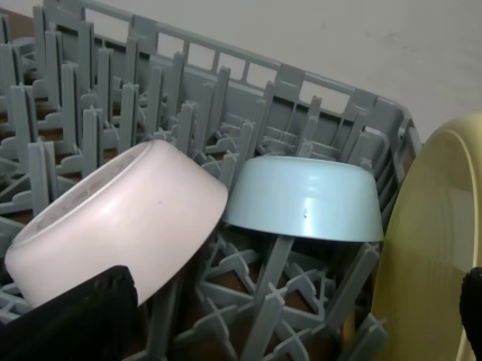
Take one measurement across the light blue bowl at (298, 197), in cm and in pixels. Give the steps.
Real size ≈ 5.0 cm
Edge pixels: (301, 237), (310, 158)
Apparent size = √((310 − 301)² + (237 − 158)²) = 80 px
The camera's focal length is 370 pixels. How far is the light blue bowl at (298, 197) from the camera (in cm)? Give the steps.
Depth = focal length × real size / apparent size = 370 × 5.0 / 80 = 23.1 cm
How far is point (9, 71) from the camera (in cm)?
34.6
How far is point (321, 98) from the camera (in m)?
0.469
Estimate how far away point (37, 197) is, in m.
0.234
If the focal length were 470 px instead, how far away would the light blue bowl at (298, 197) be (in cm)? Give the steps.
Depth = focal length × real size / apparent size = 470 × 5.0 / 80 = 29.4 cm
